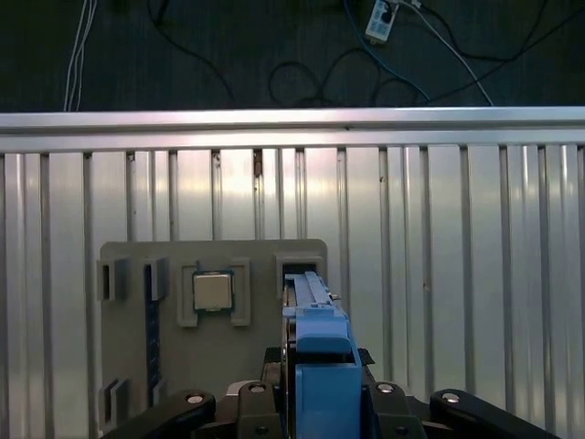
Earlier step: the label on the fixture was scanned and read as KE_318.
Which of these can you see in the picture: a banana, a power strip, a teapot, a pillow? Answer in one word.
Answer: Power strip
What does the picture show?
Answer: Your gripper is over a grey fixture holding a square chip and other parts on a ribbed metal surface, with cables on the dark floor beyond.
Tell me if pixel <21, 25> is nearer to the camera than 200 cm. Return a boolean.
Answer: True
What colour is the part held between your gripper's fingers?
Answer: The part at your gripper is blue.
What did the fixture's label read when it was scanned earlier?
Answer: The fixture's label read KE_318.
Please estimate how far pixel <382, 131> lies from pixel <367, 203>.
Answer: roughly 7.1 cm
